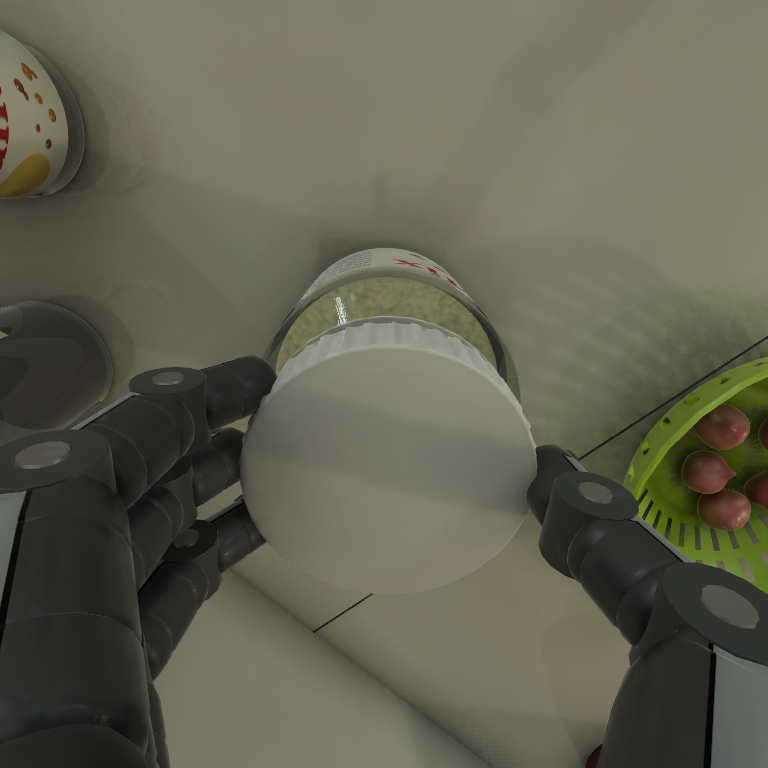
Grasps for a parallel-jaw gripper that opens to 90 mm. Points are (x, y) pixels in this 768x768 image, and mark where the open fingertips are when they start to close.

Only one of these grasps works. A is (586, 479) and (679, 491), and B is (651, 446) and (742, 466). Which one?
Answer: B

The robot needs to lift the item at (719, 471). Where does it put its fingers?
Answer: [[663, 486], [725, 437]]

